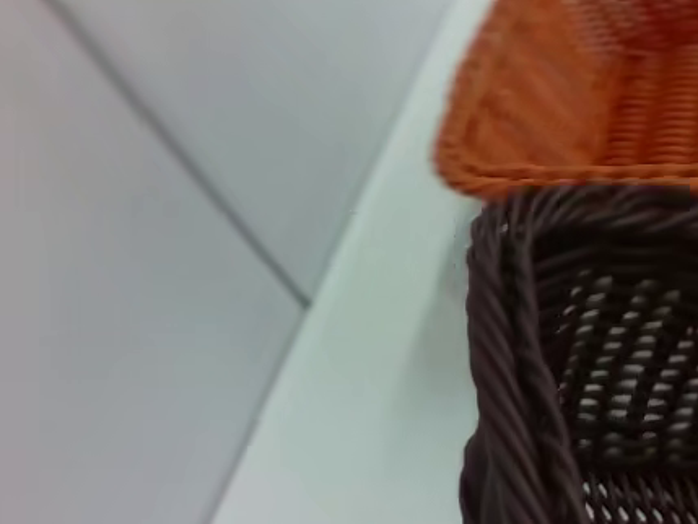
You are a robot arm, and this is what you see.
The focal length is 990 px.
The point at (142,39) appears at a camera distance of 439mm.
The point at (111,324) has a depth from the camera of 449mm.
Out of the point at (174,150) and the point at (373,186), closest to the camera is the point at (174,150).
